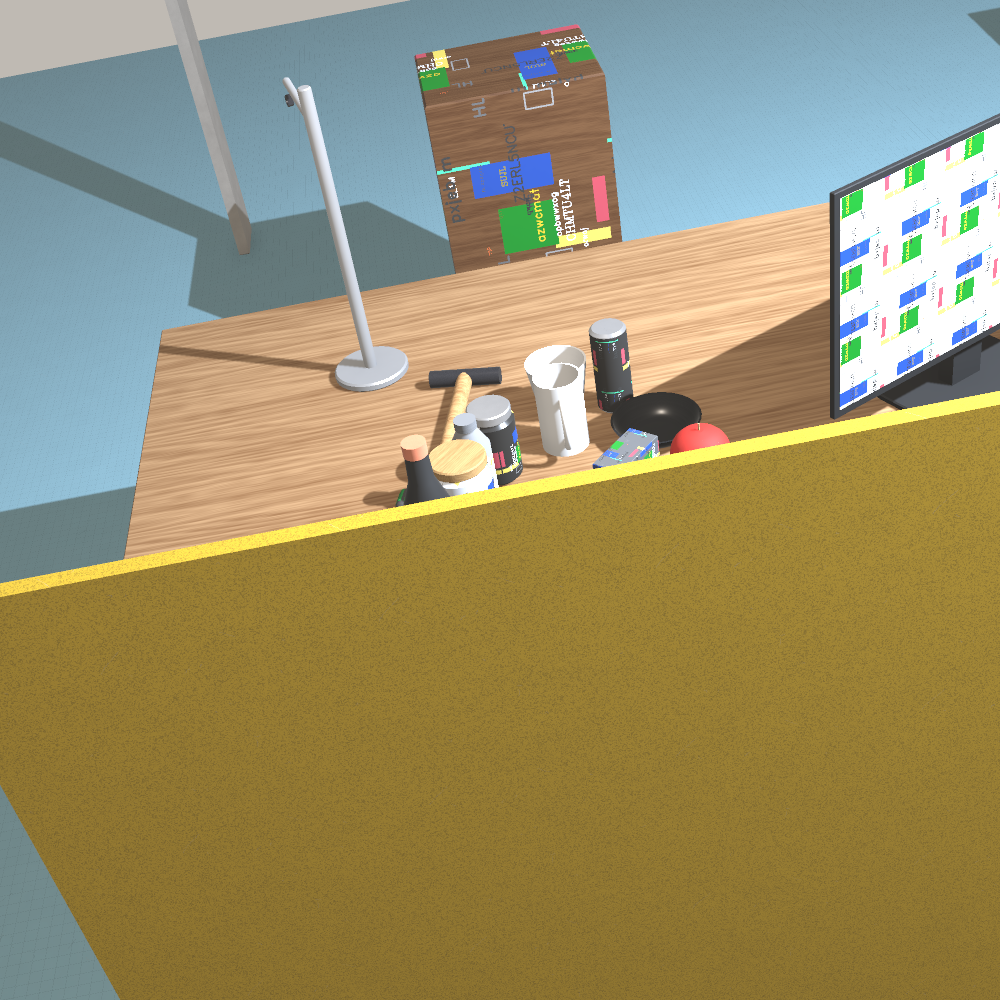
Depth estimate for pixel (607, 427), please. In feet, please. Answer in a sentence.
Measured from the camera, pixel (607, 427) is 6.4 ft away.
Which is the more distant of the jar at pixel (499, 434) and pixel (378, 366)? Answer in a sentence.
When the jar at pixel (499, 434) and pixel (378, 366) are compared by camera distance, the farther is pixel (378, 366).
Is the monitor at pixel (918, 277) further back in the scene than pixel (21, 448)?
No
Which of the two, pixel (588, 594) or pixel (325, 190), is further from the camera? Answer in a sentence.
Of pixel (588, 594) and pixel (325, 190), the more distant from the viewpoint is pixel (325, 190).
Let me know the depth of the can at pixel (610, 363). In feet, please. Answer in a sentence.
The scene depth at the can at pixel (610, 363) is 6.3 ft.
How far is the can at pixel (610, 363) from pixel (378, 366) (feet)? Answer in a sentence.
As the crow flies, the can at pixel (610, 363) to pixel (378, 366) is 1.4 ft.
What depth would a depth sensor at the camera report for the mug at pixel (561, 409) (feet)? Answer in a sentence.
The range from the camera to the mug at pixel (561, 409) is 6.0 ft.
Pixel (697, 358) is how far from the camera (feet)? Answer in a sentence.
Seen from the camera, pixel (697, 358) lies at a depth of 6.8 ft.
